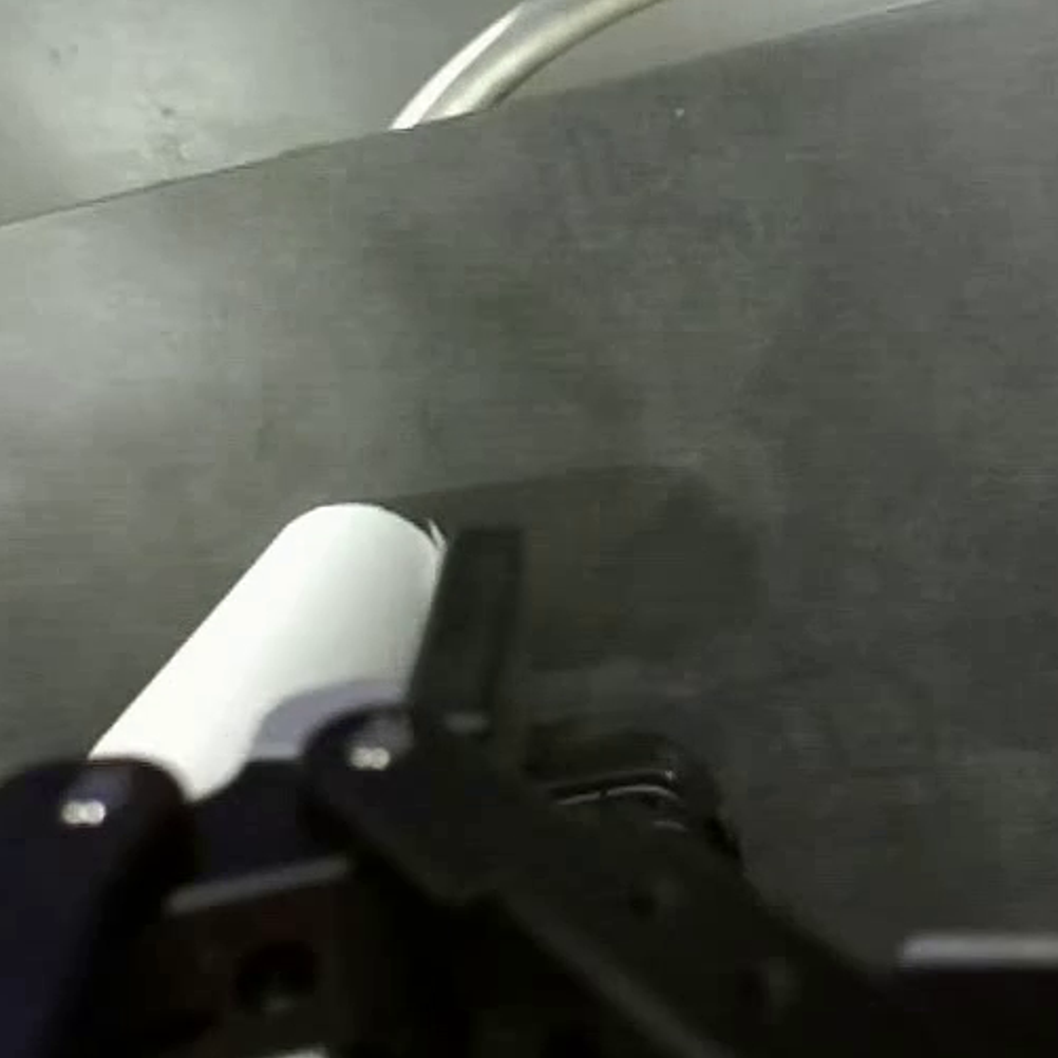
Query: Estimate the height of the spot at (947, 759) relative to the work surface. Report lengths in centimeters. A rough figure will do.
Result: 0 centimetres
